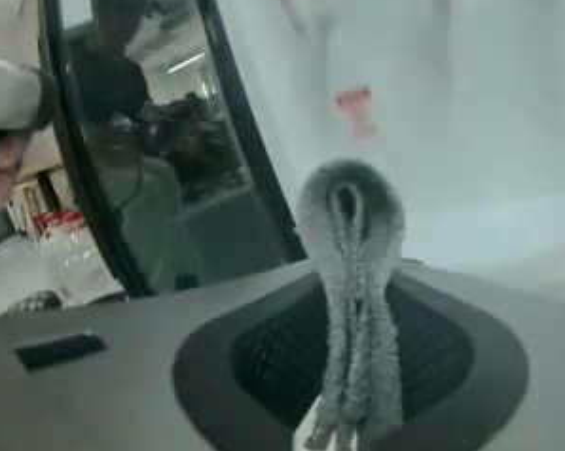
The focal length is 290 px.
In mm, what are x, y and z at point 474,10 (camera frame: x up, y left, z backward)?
(141, -129, -126)

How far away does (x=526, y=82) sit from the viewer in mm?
133

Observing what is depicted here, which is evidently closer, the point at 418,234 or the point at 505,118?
the point at 505,118

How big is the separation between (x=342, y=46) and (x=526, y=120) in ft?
0.530

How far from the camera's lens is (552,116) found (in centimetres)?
13.1

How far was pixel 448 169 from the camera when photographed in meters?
0.205

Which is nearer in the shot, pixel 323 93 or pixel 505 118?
pixel 505 118

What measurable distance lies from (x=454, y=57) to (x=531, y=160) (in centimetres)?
10.1

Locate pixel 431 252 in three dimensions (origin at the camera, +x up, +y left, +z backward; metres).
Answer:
(-0.033, -0.138, -0.258)

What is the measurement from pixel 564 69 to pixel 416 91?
11.1 centimetres

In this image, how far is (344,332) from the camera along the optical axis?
99 millimetres

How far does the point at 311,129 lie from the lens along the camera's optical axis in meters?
0.258

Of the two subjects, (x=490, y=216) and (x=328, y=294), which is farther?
(x=490, y=216)

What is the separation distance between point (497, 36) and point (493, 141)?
3.16 inches

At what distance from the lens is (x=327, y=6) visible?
0.619ft

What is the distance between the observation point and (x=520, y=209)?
184 mm

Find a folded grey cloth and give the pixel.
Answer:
(351, 281)

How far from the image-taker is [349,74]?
8.32 inches
